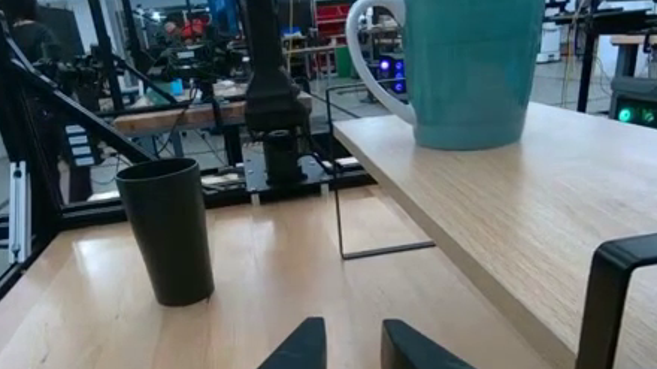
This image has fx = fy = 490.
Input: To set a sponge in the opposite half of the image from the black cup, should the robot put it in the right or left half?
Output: right
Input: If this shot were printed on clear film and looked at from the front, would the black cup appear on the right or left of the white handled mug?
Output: left
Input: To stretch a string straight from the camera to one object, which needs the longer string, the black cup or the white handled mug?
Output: the black cup
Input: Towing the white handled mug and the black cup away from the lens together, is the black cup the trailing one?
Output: no
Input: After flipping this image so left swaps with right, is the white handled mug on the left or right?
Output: left
